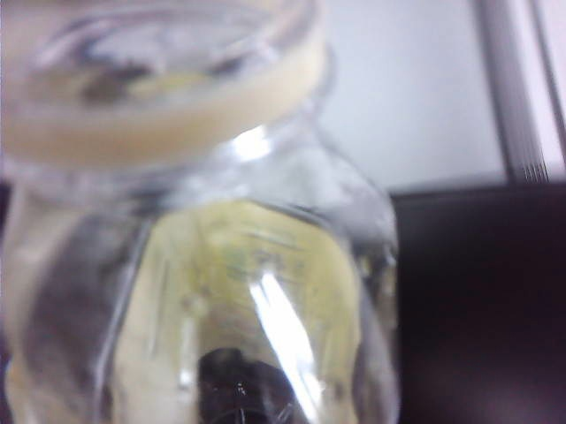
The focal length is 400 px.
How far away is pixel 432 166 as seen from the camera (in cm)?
30.9

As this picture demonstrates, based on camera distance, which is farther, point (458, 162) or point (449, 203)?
point (458, 162)

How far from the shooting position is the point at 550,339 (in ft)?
0.592

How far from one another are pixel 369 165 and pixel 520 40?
148 mm

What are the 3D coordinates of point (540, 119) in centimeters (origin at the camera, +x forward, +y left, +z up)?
(29.1, -18.2, 6.6)

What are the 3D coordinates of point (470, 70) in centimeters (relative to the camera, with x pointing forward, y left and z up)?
(32.1, -14.5, 11.2)

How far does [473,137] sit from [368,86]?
0.298 feet

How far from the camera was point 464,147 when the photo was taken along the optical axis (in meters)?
0.309

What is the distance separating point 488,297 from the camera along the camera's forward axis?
0.186 m

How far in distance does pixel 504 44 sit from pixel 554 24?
4.2 centimetres

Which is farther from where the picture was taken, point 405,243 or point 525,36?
point 525,36

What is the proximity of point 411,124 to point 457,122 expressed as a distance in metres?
0.035

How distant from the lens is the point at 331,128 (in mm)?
322

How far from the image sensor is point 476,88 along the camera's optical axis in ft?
1.042

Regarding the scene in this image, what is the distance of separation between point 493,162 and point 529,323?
15.7 centimetres

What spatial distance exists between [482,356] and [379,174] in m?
0.161

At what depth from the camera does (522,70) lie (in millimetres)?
302

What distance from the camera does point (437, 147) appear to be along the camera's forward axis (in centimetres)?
31.2

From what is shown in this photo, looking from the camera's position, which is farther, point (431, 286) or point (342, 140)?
point (342, 140)

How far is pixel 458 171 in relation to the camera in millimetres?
306

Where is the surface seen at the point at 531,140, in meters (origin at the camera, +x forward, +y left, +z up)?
(0.291, -0.176, 0.051)
